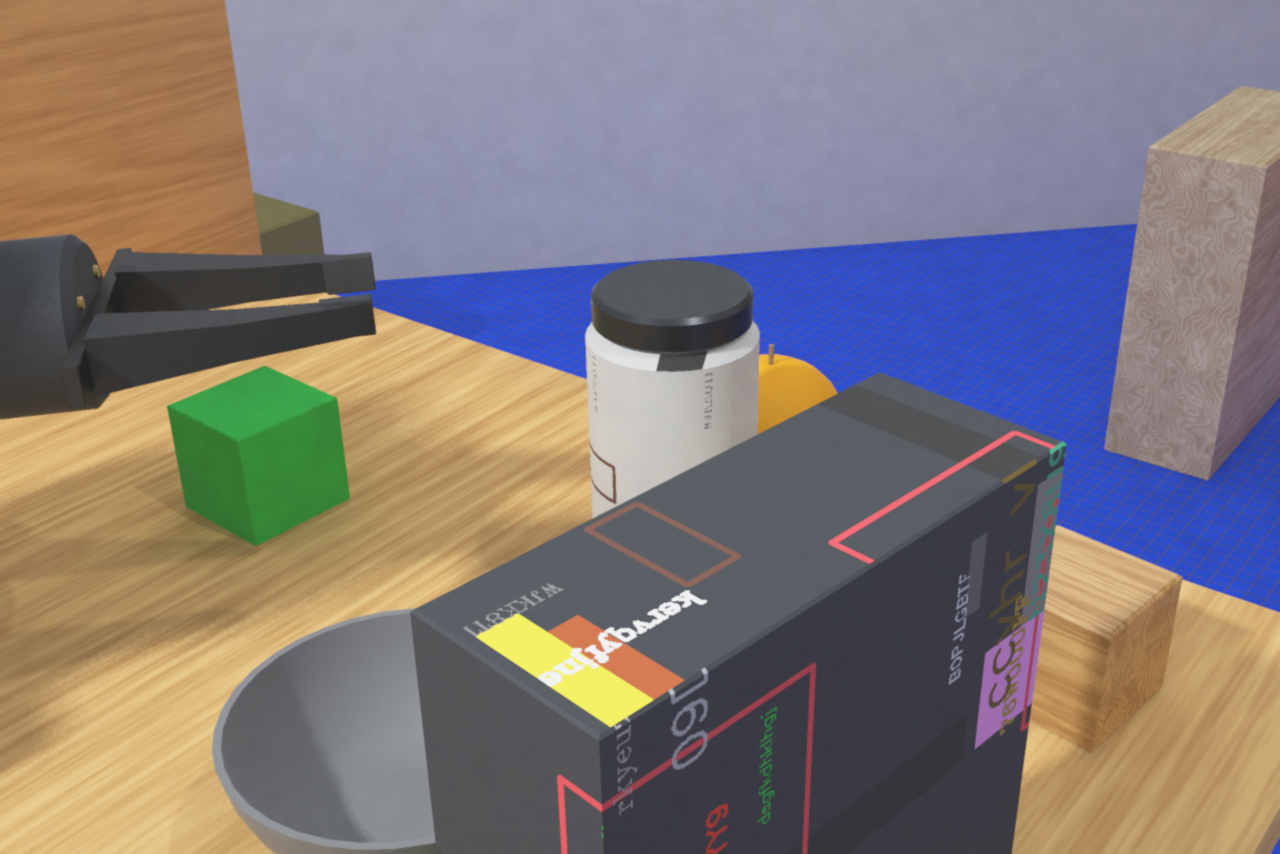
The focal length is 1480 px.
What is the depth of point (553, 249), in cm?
332.6
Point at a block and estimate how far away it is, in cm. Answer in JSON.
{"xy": [1100, 638], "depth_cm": 54.5}
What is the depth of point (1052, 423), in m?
2.645
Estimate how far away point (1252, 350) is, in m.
2.446
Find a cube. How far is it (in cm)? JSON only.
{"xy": [259, 453], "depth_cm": 69.3}
